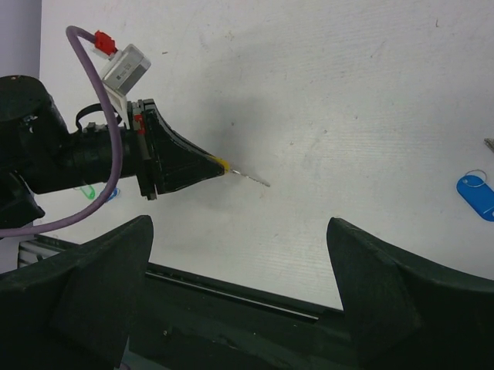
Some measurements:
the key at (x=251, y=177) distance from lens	16.0 inches.
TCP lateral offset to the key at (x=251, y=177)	Right: 0.4 inches.
